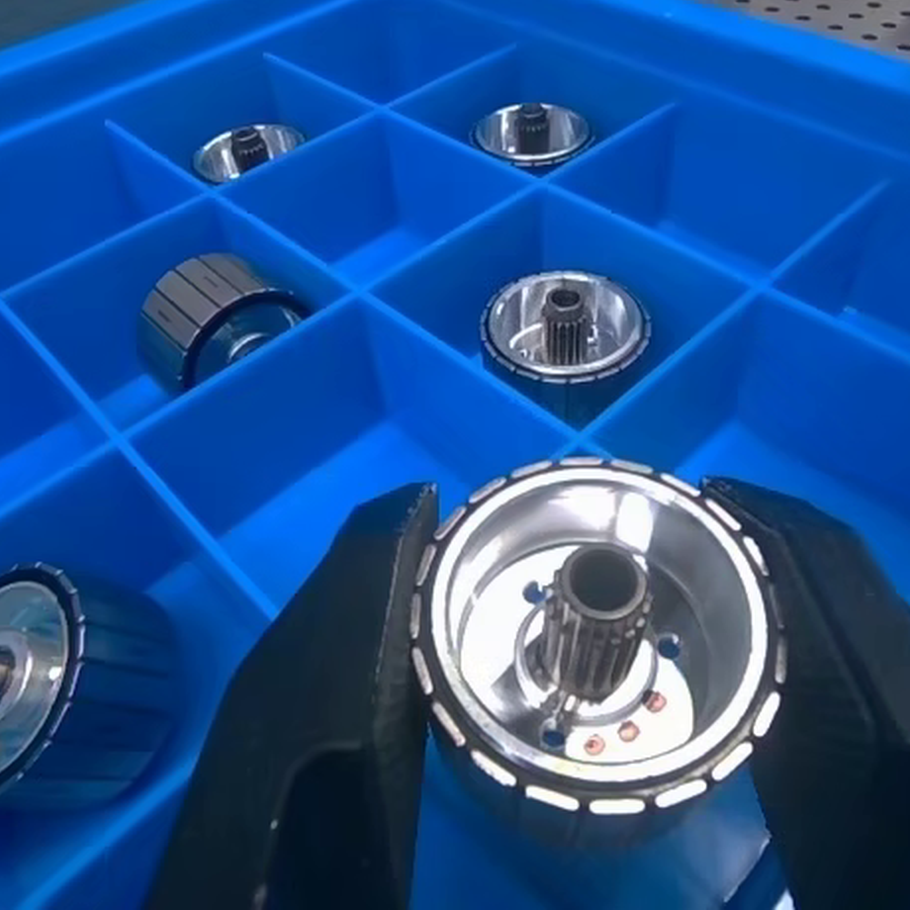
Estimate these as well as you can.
How far should the jaws open to grab the shiny ribbed roller? -> Approximately 3.6 centimeters.
Depth estimate for the shiny ribbed roller, please. -> The shiny ribbed roller sits about 7.7 centimeters away.
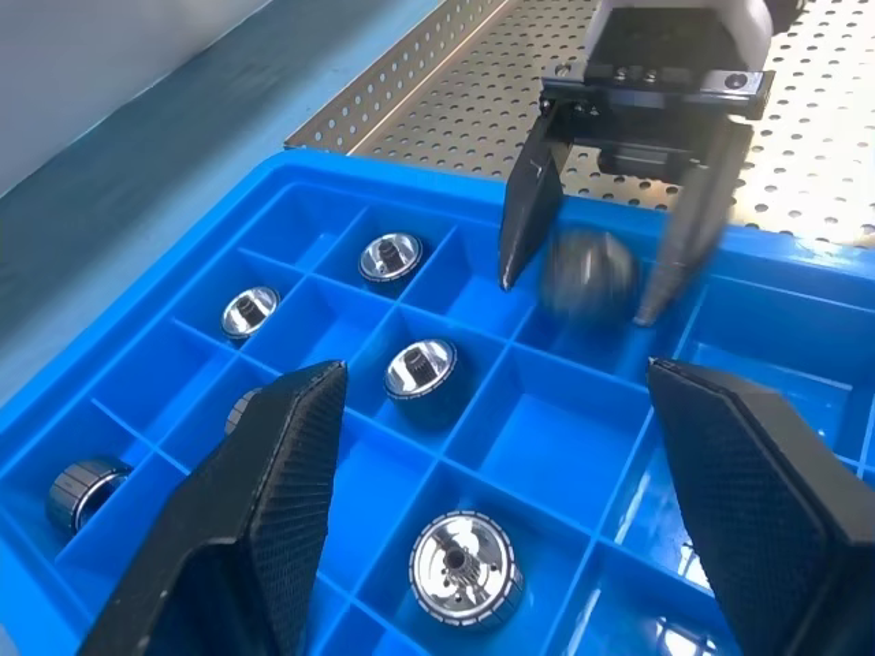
How far should the jaws open to grab the blurred silver roller? -> Approximately 3.6 centimeters.
Depth estimate for the blurred silver roller, please. -> The blurred silver roller sits about 19.9 centimeters away.
